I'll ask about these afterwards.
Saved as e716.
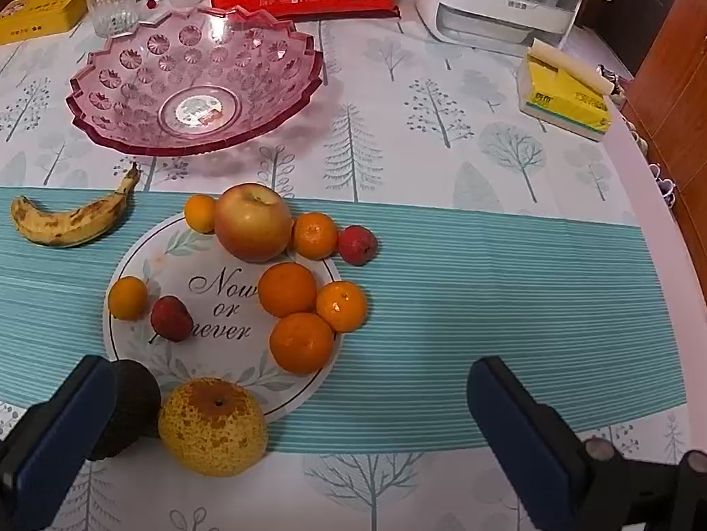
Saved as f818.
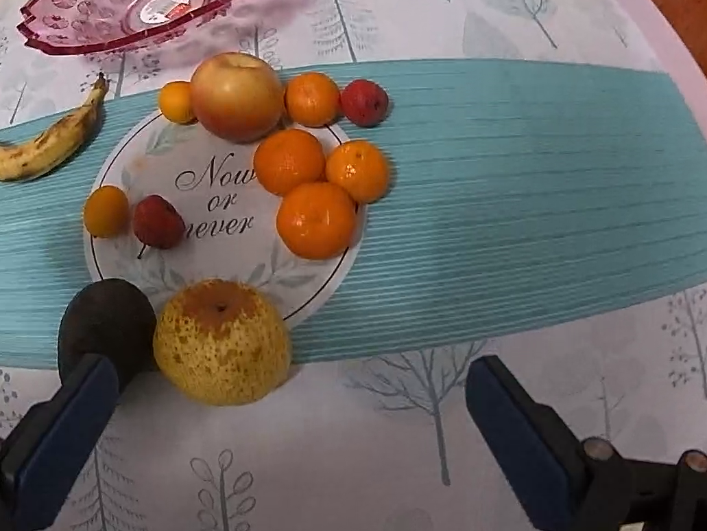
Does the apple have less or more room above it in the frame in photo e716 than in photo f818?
more
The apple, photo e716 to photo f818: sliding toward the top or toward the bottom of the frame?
toward the top
